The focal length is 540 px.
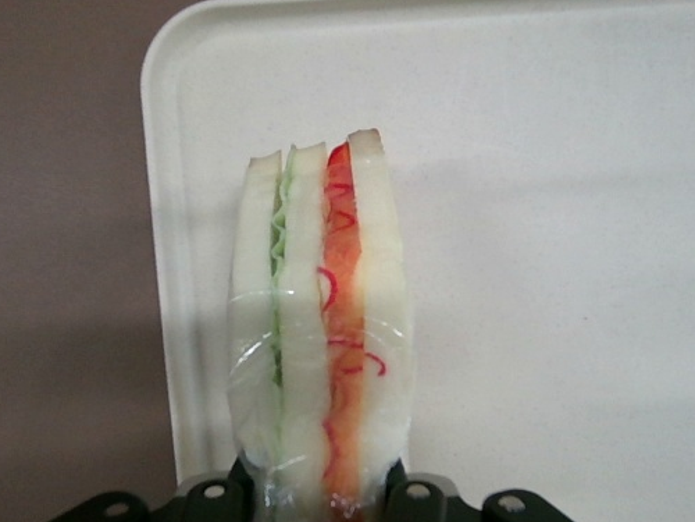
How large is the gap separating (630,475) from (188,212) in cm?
22.0

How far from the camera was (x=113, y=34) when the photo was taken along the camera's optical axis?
0.23 m

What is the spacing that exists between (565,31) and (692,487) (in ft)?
0.66

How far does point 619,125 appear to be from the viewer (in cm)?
22.2

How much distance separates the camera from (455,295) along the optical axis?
0.740 feet

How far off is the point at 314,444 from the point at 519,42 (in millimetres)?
183

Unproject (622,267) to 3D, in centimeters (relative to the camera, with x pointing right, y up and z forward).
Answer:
(11.6, -0.3, 22.3)

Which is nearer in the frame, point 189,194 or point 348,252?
point 348,252

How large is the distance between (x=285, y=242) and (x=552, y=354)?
143mm

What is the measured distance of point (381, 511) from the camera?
0.394 feet

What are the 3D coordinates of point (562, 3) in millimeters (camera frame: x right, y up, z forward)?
(88, 106, 221)

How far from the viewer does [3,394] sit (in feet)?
0.77

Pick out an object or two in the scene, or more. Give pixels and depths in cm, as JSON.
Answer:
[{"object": "sandwich", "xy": [321, 354], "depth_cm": 12.5}, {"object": "tray", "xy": [585, 256], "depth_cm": 22.4}]

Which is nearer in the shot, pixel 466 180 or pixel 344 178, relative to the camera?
pixel 344 178

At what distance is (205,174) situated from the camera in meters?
0.23

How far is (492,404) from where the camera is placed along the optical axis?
0.743 ft

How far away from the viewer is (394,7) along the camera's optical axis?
0.22 metres

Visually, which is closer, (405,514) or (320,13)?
(405,514)
